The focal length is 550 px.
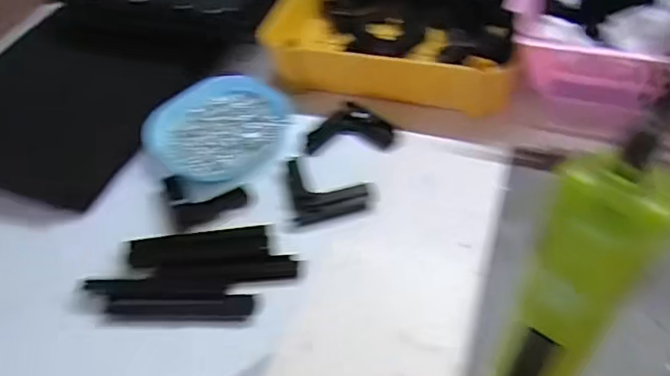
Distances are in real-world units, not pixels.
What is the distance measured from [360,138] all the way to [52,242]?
30.2cm

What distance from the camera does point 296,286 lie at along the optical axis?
44.9 centimetres

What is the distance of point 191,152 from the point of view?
1.822 feet

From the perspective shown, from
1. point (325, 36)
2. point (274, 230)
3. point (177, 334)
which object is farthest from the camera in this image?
point (325, 36)

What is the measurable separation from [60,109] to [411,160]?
1.180ft

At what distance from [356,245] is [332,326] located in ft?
0.246

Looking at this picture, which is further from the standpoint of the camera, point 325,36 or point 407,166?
point 325,36

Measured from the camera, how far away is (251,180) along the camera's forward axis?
1.729 feet

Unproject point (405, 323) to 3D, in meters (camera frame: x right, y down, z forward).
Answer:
(0.053, 0.102, 0.410)

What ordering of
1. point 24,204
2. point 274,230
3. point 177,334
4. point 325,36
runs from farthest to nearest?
point 325,36 > point 24,204 > point 274,230 > point 177,334

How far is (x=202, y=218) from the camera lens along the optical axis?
0.507 meters

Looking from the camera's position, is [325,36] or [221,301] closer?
[221,301]

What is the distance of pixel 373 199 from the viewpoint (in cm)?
48.9

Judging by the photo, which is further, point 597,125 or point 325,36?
point 325,36

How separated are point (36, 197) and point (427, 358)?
40.5cm

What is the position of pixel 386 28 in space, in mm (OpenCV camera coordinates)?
(63, -192, 657)

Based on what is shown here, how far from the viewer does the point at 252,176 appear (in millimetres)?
530

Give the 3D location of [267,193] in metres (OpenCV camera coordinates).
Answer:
(-0.063, 0.005, 0.515)

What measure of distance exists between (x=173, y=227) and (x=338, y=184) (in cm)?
15.5

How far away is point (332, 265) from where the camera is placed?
17.90 inches

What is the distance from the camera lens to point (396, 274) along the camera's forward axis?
0.437m

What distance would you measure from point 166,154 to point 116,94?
0.277 feet

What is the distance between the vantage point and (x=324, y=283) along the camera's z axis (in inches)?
17.54
